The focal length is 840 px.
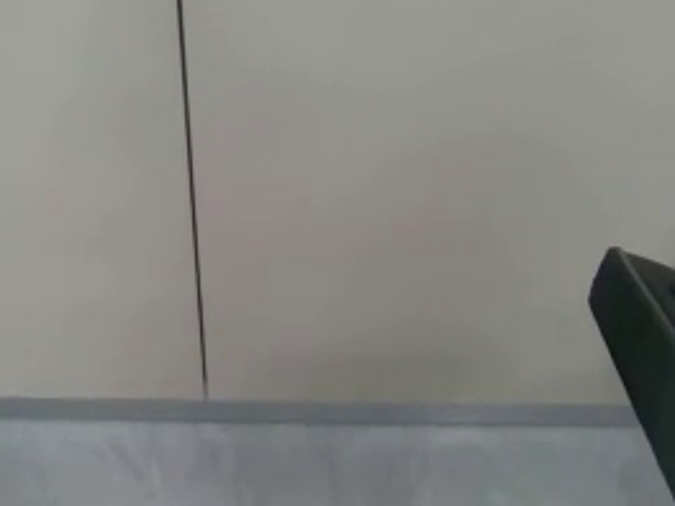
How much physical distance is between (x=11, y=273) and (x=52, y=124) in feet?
0.45

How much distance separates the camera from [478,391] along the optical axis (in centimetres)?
73.1

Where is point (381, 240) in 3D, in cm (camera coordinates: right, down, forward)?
(2.8, -0.9, 59.8)

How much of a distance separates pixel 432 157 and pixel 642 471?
45.1 centimetres

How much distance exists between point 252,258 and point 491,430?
1.182 ft

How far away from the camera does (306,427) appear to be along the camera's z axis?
0.81 meters

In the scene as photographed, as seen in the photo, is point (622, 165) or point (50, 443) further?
point (50, 443)

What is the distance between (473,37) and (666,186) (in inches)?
7.19

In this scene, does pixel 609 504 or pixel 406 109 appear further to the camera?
pixel 609 504

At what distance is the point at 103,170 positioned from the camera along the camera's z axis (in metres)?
0.53

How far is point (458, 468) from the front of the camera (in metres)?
0.80

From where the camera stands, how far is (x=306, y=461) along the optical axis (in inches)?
31.03

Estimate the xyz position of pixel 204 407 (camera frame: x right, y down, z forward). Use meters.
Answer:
(-0.129, 0.147, 0.792)

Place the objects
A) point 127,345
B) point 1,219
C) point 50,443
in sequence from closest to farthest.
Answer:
point 1,219
point 127,345
point 50,443

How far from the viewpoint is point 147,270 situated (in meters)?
0.60

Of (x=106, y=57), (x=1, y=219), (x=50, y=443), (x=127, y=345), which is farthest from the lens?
(x=50, y=443)

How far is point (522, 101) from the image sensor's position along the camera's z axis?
20.78 inches

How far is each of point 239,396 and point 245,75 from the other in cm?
31.2

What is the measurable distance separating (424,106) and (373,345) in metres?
0.22

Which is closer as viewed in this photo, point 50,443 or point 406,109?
point 406,109

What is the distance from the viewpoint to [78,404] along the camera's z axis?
0.78m

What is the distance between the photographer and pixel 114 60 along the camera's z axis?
0.48m

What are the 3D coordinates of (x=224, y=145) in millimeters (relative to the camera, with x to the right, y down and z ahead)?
(-72, -67, 528)
